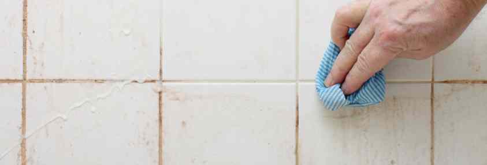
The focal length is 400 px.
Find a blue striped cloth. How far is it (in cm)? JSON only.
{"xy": [335, 92], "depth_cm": 43.2}
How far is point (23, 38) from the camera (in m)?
0.454
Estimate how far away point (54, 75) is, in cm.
45.7
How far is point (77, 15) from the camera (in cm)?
45.7
